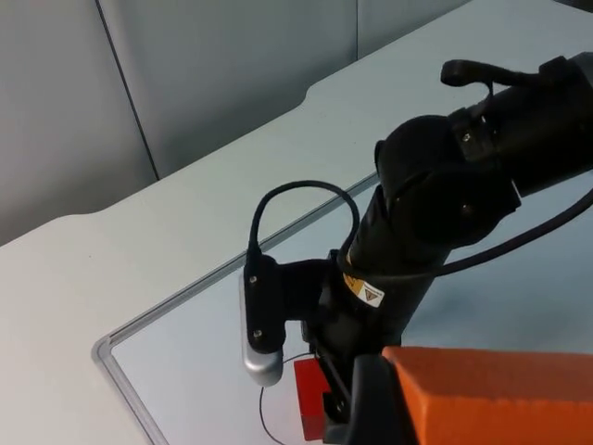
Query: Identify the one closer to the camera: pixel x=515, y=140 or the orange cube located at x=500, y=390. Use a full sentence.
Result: Between pixel x=515, y=140 and the orange cube located at x=500, y=390, the one that comes first in depth is the orange cube located at x=500, y=390.
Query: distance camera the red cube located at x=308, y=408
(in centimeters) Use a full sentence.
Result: Seen from the camera, the red cube located at x=308, y=408 lies at a depth of 45.0cm.
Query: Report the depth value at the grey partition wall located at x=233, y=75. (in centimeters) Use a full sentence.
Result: The grey partition wall located at x=233, y=75 is at a depth of 83.2cm.
